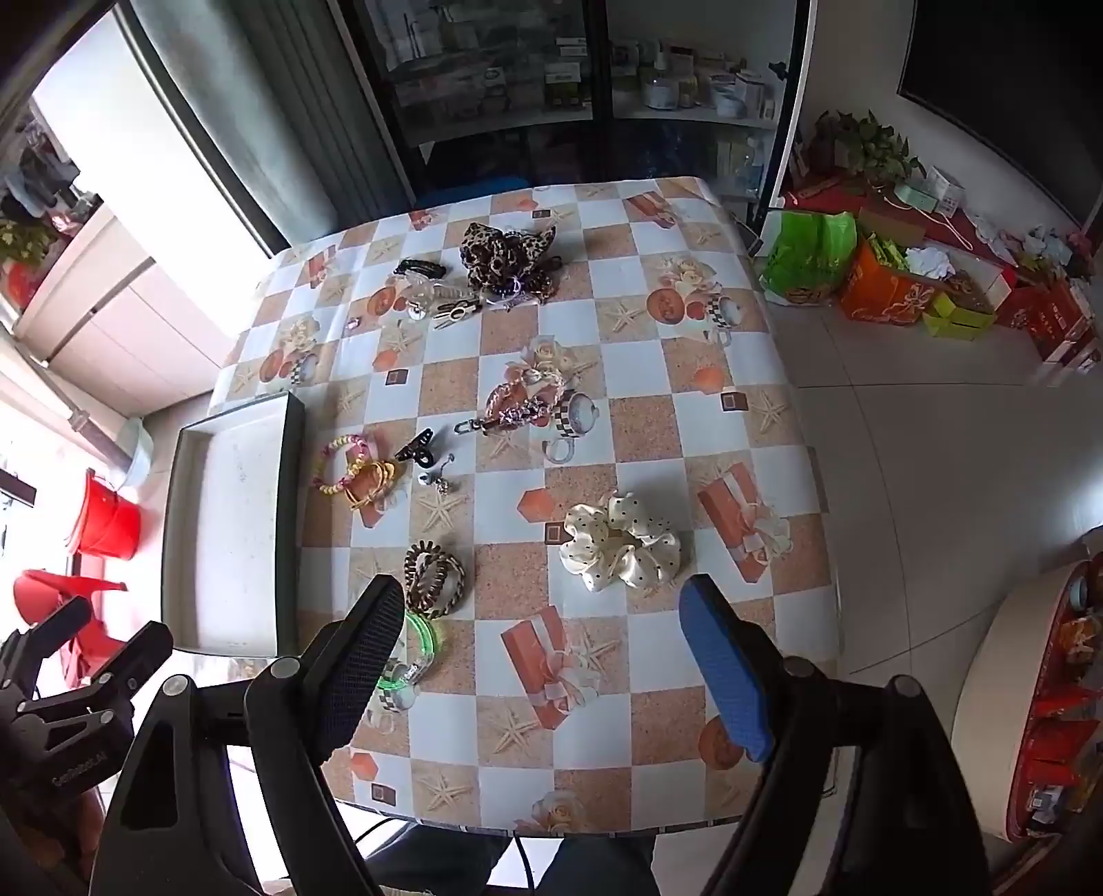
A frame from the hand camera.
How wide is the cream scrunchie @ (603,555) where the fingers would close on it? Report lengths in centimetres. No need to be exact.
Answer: about 7 centimetres
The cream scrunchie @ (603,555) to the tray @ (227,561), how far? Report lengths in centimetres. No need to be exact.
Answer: about 42 centimetres
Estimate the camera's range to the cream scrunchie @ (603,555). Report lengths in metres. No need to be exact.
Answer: about 0.32 metres
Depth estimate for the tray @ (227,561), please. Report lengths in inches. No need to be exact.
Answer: about 15 inches
